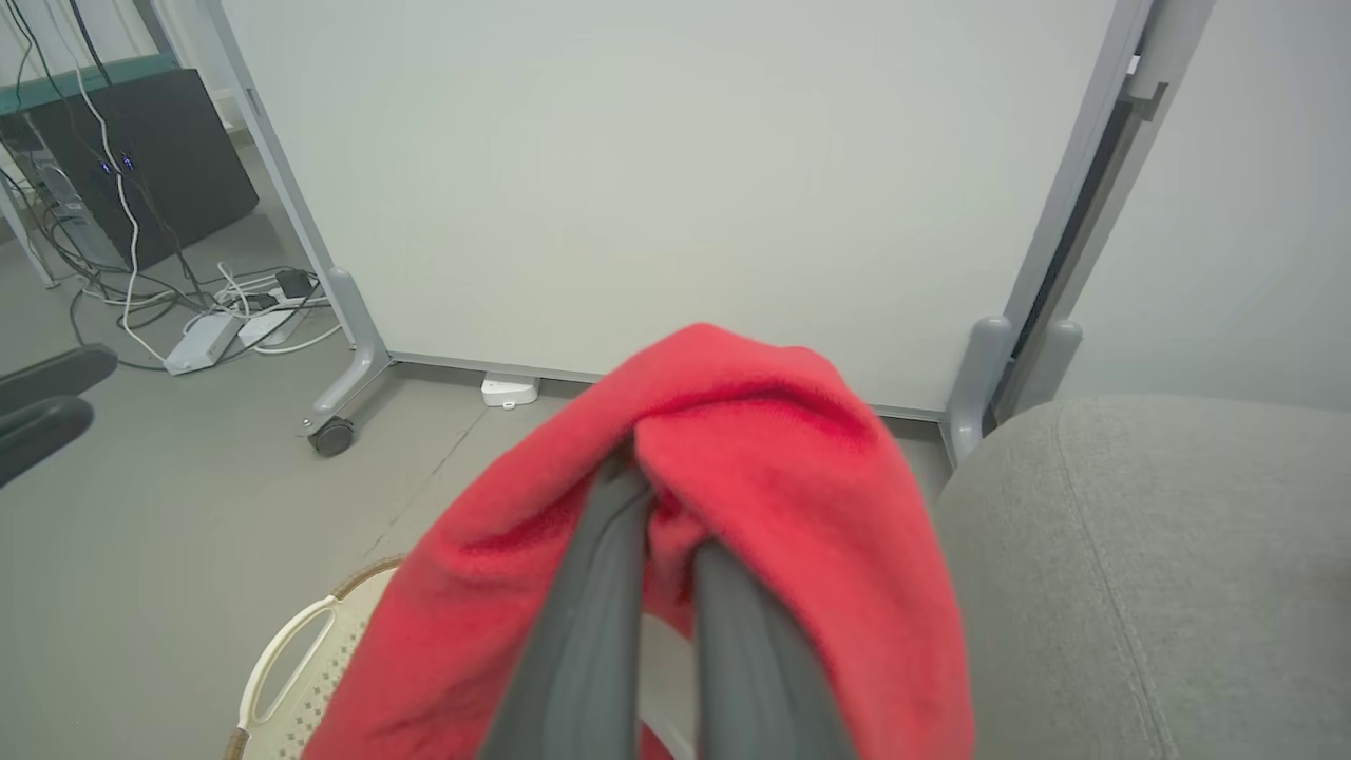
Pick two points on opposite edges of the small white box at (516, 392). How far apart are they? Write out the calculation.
Physical span ≈ 9.8 cm
Endpoints: (481, 388), (538, 395)
Span in pixels = √((538 − 481)² + (395 − 388)²) = 57 px
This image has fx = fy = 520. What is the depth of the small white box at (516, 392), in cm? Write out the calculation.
Depth = focal length × physical span / span in pixels = 520 × 9.8 / 57 = 89.4 cm
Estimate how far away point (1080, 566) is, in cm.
27.5
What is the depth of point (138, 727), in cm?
51.8
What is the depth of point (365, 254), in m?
0.784
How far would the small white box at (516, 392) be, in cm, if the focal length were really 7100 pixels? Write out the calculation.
Depth = focal length × physical span / span in pixels = 7100 × 9.8 / 57 = 1220.7 cm
